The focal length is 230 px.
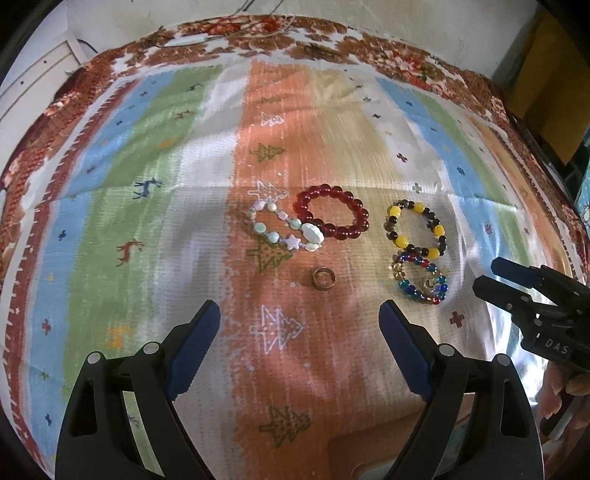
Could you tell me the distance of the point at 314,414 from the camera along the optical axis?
14.2 centimetres

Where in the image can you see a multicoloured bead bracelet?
[420, 279]

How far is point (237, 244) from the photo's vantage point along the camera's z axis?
0.200 meters

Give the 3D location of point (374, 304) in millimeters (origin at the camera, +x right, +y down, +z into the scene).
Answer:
(68, 55, 192)

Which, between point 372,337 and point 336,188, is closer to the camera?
point 372,337

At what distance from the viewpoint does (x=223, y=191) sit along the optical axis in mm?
225

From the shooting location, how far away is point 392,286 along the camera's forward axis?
20.4cm

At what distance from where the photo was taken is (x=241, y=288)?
0.180 m

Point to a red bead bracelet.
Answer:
(331, 213)

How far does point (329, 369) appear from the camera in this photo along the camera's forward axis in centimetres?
16.2

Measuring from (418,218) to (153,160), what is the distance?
33.6 centimetres

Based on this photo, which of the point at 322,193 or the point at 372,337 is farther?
the point at 322,193

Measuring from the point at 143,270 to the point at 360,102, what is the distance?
431mm

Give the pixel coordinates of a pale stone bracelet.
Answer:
(286,227)

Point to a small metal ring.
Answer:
(322,279)

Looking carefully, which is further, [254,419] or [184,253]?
[184,253]

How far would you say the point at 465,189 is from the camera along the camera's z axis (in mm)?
291

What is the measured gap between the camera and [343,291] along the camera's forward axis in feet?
0.638

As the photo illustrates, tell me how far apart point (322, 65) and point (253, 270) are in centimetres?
53.5

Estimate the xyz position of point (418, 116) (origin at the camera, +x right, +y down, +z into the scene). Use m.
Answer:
(0.259, -0.277, 0.385)

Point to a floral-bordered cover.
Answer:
(332, 41)

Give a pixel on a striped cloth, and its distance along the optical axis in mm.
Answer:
(155,229), 190 mm

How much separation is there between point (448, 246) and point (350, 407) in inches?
8.33
